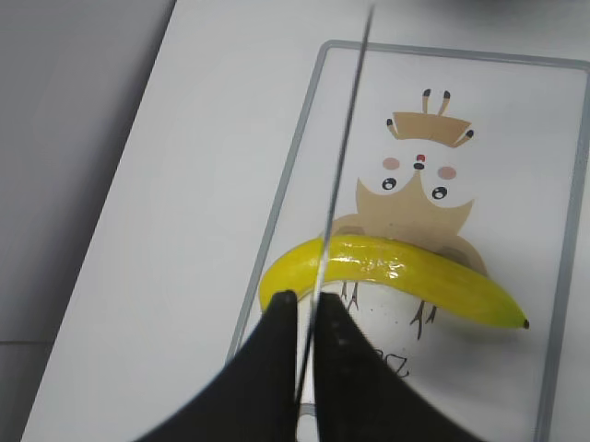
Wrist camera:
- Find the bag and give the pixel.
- not in view
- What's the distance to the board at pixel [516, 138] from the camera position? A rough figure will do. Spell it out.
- thirty-three centimetres
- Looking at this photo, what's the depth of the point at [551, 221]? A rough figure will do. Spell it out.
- thirty-one centimetres
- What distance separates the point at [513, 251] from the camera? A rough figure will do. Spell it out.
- thirty-one centimetres
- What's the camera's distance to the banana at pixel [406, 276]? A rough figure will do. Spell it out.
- thirty centimetres
